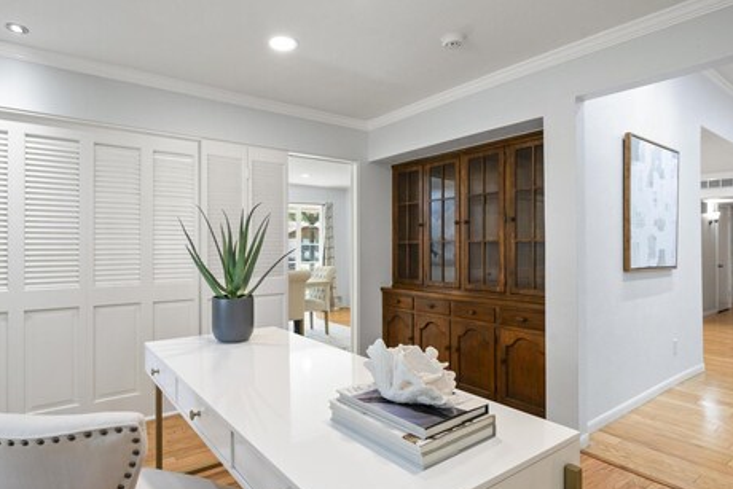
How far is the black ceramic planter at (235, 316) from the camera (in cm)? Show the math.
Edge pixels: (232, 297), (232, 343)
Actual span ≈ 20.7 cm
Span in the image = 343 - 297 = 46 px
Focal length ≈ 450 px
Distance = focal length * actual span / span in the image = 450 * 20.7 / 46 = 202.5 cm
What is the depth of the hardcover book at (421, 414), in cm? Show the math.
Edge pixels: (337, 399), (489, 409)
Actual span ≈ 34.3 cm
Span in the image = sqrt((489 - 337)^2 + (409 - 399)^2) = 152 px
Distance = focal length * actual span / span in the image = 450 * 34.3 / 152 = 101.5 cm
